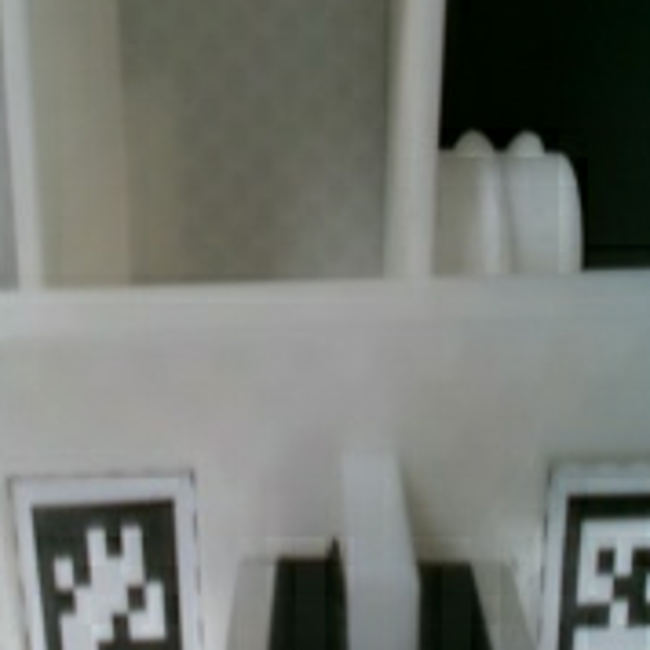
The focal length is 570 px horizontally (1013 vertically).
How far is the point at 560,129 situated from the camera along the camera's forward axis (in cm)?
12.7

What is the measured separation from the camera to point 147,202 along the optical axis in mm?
132

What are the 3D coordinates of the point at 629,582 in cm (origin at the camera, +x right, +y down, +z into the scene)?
(4.2, 2.0, 8.0)

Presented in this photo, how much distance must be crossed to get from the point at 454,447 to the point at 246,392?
27 mm

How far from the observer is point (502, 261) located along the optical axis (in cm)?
9.6

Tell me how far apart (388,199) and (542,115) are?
0.123ft

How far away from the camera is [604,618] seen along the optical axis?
0.081 metres

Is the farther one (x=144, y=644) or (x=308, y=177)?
(x=308, y=177)

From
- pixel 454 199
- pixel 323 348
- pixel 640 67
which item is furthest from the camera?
pixel 640 67

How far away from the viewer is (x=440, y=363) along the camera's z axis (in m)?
0.074

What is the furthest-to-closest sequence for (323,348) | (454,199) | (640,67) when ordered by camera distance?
1. (640,67)
2. (454,199)
3. (323,348)

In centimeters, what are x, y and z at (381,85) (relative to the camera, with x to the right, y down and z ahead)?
(1.3, -3.0, 12.7)

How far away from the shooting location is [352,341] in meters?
0.073

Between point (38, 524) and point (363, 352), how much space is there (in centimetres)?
4.4

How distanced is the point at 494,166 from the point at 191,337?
5.5 centimetres

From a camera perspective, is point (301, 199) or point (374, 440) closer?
point (374, 440)

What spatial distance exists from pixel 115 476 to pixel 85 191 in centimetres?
4.7

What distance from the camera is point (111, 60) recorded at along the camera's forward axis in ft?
0.402

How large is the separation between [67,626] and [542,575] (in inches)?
2.53

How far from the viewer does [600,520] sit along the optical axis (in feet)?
0.256

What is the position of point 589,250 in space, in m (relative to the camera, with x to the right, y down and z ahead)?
(0.060, -0.010, 0.131)

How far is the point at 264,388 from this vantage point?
74 mm

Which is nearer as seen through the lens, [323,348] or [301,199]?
[323,348]
